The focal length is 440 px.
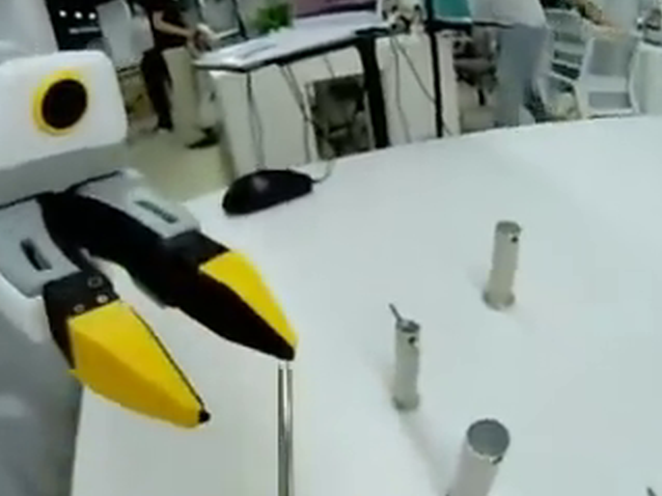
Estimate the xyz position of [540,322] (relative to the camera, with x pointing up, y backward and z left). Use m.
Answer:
(-0.050, -0.297, -0.157)

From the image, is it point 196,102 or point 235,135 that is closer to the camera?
point 235,135

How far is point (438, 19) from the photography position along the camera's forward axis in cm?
167.3

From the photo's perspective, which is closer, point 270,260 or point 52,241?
point 52,241

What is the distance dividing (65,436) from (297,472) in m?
0.18

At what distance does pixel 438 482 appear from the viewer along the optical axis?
8.01 inches

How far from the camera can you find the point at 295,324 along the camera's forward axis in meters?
0.33

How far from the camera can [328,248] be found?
0.42 m

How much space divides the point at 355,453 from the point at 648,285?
29.7 centimetres

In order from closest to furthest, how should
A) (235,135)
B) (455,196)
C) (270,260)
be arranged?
(270,260), (455,196), (235,135)

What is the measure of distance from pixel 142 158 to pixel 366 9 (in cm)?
344.9

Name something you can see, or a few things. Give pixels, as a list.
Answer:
- cotter pin [285, 428]

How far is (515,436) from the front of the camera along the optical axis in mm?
221

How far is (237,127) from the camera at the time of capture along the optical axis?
1994mm

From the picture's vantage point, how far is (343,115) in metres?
2.40

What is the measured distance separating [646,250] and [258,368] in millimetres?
385

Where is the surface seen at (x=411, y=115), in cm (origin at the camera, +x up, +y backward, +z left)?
(66.3, -209.7, -40.9)

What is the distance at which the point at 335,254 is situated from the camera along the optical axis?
0.41 metres
